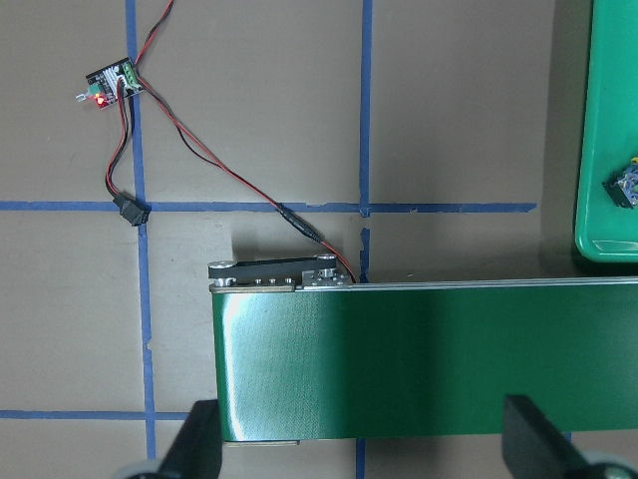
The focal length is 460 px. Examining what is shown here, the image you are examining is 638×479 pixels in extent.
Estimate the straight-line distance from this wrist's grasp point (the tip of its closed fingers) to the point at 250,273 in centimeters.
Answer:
29.1

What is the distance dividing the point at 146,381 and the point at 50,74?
343mm

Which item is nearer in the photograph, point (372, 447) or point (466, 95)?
point (466, 95)

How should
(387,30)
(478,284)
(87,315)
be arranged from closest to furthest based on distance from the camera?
(478,284)
(387,30)
(87,315)

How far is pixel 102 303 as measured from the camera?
1.669 feet

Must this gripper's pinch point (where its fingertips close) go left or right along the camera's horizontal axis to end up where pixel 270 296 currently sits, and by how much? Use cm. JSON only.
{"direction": "left", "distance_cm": 6.0}

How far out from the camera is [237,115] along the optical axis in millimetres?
482

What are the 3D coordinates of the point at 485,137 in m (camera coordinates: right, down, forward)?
(0.173, -0.109, 0.486)

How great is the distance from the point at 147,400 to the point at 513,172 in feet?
1.564

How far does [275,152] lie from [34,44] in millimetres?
269

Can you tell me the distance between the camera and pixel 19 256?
0.501 m

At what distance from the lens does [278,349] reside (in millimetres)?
439

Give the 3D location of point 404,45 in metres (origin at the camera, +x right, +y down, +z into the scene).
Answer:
(0.084, -0.200, 0.473)

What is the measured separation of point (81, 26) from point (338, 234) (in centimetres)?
33.8

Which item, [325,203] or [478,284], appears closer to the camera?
[478,284]

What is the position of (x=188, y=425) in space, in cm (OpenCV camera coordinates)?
(-3.7, 5.1, 12.7)

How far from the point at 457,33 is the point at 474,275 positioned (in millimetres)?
254

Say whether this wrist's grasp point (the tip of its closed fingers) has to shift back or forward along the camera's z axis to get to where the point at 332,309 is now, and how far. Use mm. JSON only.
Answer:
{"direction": "forward", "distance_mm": 275}

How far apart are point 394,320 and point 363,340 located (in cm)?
3.5

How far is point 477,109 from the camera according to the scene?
482mm

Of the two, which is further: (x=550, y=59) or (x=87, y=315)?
(x=87, y=315)

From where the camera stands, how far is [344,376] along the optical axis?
1.450 ft

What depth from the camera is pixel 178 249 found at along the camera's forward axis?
0.501m

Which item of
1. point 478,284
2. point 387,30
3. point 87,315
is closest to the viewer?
point 478,284

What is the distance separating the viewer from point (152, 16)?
1.535ft

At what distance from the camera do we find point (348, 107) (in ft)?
1.579

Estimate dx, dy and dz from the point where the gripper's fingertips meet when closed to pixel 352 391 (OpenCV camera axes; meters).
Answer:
(0.017, 0.087, 0.283)
